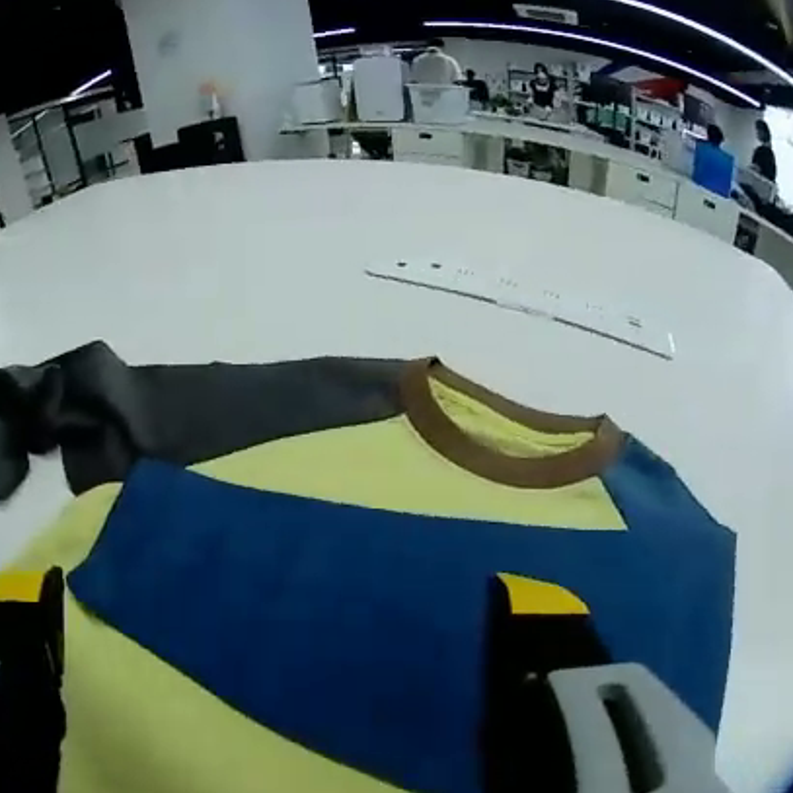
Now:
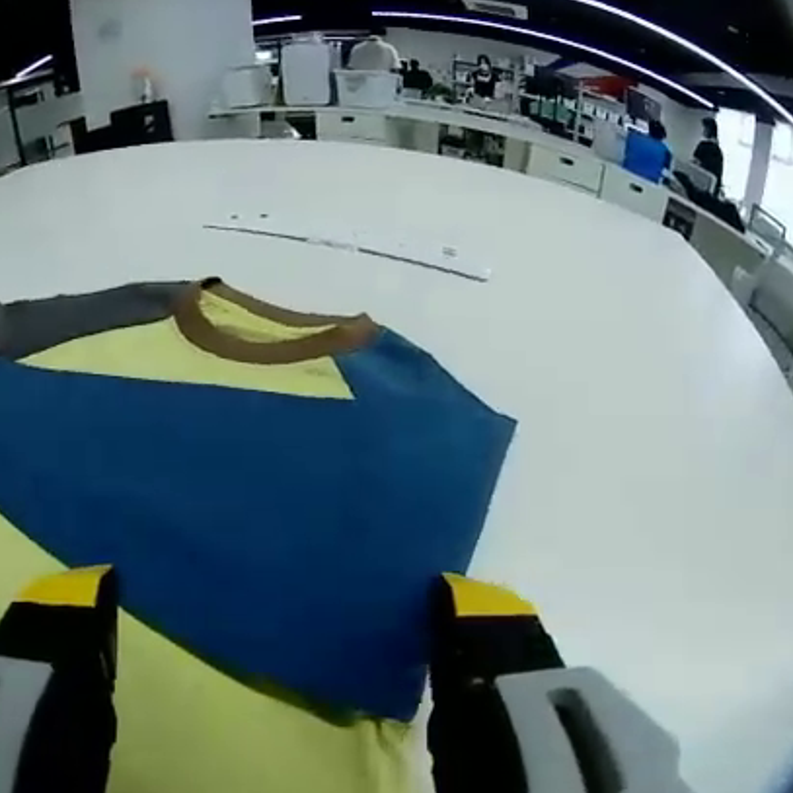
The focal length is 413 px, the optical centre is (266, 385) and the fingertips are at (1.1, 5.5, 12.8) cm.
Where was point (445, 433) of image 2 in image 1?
[701, 564]
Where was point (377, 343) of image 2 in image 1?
[625, 454]
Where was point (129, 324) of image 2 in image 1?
[348, 423]
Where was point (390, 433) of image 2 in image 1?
[662, 567]
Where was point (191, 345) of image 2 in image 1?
[444, 460]
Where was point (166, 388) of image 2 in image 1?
[437, 527]
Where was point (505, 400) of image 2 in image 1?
[723, 510]
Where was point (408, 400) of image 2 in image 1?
[668, 526]
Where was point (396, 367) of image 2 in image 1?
[647, 482]
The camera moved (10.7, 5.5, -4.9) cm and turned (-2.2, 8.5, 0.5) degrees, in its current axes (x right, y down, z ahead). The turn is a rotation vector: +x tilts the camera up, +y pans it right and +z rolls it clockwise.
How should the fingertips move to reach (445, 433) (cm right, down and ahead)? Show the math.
In image 1: (701, 564)
Lens distortion: too large to triangulate
Depth by eye ~ 18.4 cm
Right of the camera ~ 8.6 cm
Down from the camera ~ 2.3 cm
Offset = (right, down, depth) - fingertips = (8.6, 2.3, 18.4) - (1.1, 5.5, 12.8) = (7.5, -3.2, 5.6) cm
Between the fingers? no
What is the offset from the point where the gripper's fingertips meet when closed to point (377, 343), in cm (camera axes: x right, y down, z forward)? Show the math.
In image 1: (625, 454)
Lens distortion: too large to triangulate
Depth by eye ~ 23.9 cm
Right of the camera ~ 6.6 cm
Down from the camera ~ -2.5 cm
Offset = (right, down, depth) - fingertips = (6.6, -2.5, 23.9) - (1.1, 5.5, 12.8) = (5.5, -8.0, 11.1) cm
Between the fingers? no
